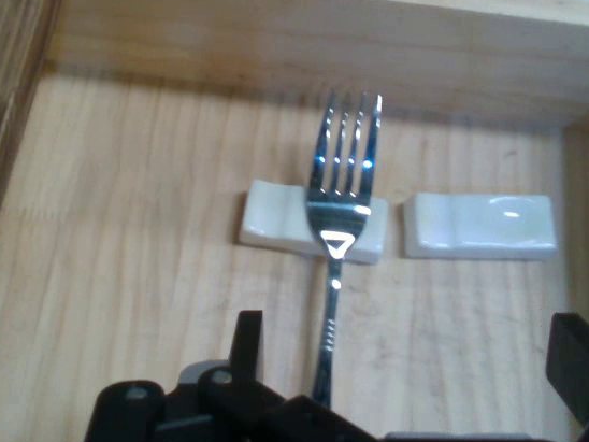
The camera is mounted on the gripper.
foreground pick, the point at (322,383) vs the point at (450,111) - the point at (322,383)
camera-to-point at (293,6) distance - 30.4 centimeters
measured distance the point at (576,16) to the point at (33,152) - 27.7 centimeters
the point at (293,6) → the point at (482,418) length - 21.6 centimeters
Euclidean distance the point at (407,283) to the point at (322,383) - 7.1 centimeters
